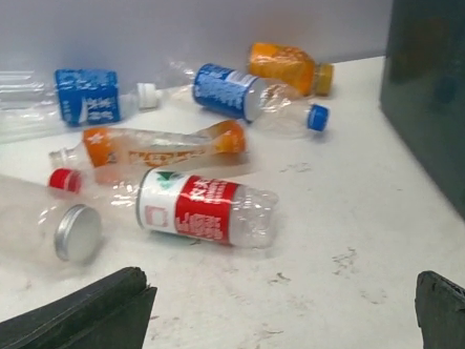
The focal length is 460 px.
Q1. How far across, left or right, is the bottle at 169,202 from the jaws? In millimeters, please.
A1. Maybe 115 millimeters to the left.

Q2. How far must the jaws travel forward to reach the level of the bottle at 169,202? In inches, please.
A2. Roughly 8.0 inches.

